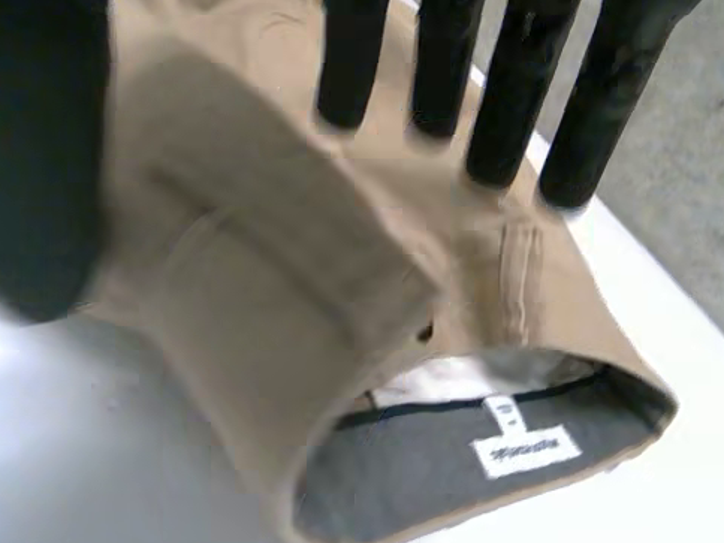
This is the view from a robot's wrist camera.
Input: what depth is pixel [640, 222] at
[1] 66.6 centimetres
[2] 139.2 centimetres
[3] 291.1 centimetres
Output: 1
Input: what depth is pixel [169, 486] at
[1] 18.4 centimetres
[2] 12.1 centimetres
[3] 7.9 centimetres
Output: 1
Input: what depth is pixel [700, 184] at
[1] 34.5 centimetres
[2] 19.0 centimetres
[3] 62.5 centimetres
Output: 3
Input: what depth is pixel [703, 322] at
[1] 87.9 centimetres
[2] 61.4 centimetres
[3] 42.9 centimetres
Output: 2
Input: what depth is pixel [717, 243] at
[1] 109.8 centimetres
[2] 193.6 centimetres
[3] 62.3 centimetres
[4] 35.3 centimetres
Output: 3
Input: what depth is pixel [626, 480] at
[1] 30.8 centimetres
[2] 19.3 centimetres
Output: 1
